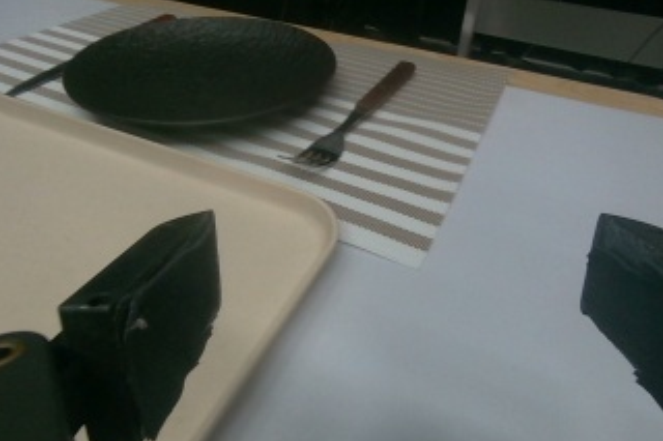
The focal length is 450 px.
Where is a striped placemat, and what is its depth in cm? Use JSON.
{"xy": [405, 187], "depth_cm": 28.4}
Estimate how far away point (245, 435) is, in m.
0.165
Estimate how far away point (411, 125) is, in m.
0.340
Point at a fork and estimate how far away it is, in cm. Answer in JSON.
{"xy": [353, 114], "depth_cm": 34.2}
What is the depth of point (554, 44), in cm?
155.5
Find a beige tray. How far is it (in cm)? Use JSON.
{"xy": [11, 203], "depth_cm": 25.1}
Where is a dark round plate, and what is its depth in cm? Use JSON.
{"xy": [197, 65], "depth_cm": 38.8}
